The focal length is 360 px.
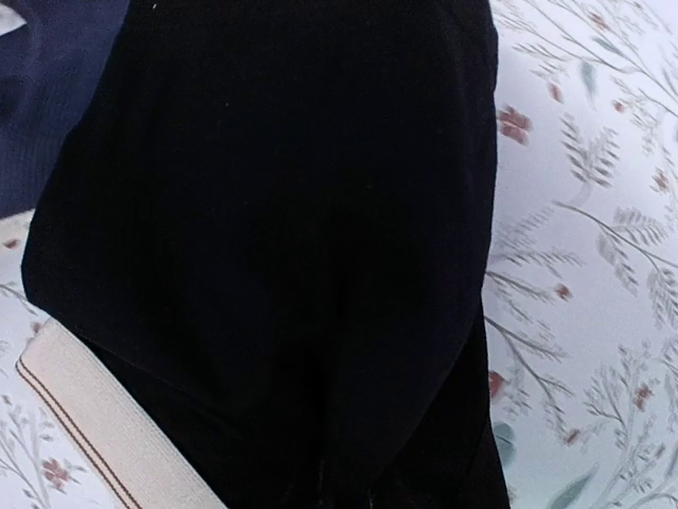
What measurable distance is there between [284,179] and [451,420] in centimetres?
9.0

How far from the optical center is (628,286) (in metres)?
0.13

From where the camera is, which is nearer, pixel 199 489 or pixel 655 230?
pixel 199 489

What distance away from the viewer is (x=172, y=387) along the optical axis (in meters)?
0.10

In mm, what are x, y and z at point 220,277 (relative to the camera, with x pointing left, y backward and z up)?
(35, -100, -7)

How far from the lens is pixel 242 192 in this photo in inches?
4.02

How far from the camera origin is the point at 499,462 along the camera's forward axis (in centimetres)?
10.2

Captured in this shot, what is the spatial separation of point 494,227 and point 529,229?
0.02 meters

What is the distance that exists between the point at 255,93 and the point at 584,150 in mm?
138

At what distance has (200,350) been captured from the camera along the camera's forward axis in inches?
3.82

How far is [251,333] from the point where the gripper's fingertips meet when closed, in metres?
0.04

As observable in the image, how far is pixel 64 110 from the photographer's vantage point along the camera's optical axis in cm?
9.5

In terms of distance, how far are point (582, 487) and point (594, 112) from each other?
17.5cm

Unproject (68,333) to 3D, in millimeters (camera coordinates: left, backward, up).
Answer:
(87, -91, -26)

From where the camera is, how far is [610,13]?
158mm

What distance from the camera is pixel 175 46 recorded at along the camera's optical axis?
0.10 metres

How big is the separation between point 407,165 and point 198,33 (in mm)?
85

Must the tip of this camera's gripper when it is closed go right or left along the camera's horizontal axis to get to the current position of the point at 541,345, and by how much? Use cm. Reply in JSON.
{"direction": "right", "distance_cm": 7.3}

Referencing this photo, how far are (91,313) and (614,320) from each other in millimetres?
199

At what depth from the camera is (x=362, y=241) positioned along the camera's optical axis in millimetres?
100

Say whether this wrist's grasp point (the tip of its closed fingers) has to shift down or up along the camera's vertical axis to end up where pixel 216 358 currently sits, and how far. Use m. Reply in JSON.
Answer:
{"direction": "up", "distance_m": 0.021}

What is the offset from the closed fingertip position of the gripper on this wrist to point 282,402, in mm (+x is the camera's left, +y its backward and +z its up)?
(19, -7, 8)

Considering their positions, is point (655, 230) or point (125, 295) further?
point (655, 230)

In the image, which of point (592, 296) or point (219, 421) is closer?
point (219, 421)

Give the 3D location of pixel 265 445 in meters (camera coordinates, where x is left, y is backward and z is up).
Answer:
(0.023, -0.097, -0.059)
